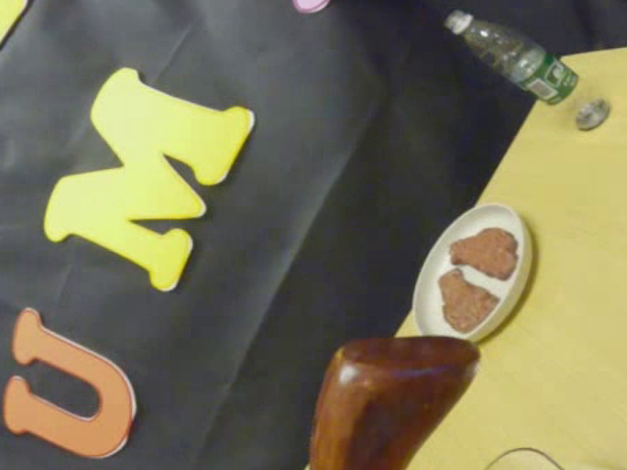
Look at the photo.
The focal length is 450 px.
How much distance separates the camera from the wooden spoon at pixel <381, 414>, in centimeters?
7.9

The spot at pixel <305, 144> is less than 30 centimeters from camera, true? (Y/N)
N

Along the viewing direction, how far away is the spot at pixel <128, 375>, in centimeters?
71.5

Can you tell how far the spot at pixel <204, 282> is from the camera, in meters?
0.721

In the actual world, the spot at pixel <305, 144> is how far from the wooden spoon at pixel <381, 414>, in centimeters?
65.5

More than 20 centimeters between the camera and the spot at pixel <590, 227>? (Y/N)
Y

